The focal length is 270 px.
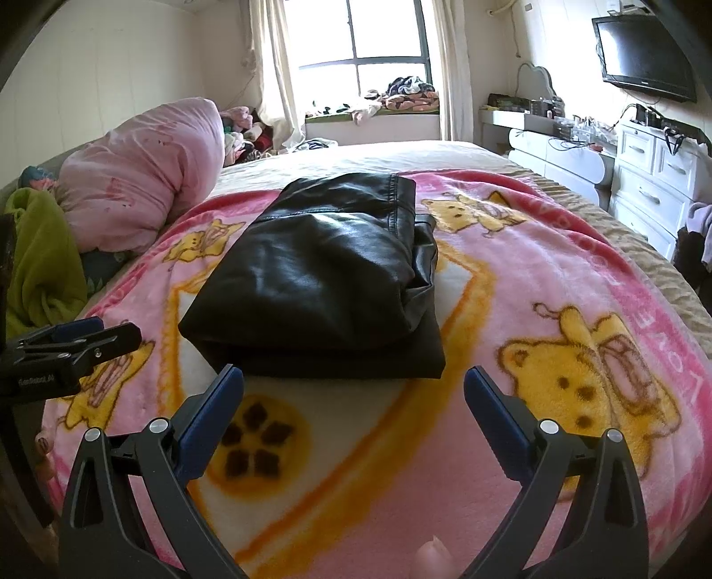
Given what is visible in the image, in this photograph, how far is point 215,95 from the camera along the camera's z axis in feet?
6.78

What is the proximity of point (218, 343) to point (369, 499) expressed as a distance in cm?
16.2

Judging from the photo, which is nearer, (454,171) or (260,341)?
(260,341)

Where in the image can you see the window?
(361, 49)

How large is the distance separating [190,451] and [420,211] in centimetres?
48.5

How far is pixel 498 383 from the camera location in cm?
18.9

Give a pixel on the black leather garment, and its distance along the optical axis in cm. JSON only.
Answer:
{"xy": [321, 276], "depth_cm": 19.3}

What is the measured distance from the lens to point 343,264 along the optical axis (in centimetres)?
18.5

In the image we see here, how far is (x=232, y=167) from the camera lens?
1.57 meters

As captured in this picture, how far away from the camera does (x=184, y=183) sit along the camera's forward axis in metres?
0.70

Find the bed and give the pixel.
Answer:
[401, 156]

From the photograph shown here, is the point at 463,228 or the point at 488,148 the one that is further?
the point at 488,148

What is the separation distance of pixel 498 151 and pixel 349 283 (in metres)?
2.86

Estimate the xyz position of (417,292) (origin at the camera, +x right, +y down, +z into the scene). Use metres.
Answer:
(0.043, 0.001, 0.181)

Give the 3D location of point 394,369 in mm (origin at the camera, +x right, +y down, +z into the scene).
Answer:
(29, 55, 190)

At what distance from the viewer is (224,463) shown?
156 mm

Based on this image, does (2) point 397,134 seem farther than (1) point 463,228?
Yes

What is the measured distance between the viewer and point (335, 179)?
13.17 inches

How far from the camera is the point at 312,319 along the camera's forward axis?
0.17 meters

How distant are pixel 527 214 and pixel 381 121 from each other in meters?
2.48
